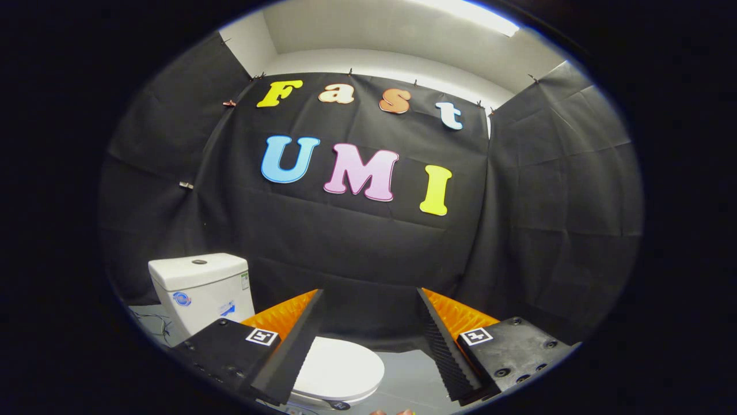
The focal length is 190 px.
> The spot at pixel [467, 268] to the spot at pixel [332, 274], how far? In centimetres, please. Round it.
76 cm
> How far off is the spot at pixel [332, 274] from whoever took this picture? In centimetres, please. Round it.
86 cm
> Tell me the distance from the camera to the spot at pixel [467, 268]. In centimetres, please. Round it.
98 cm
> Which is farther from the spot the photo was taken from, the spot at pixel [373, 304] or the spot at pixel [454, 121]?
the spot at pixel [454, 121]
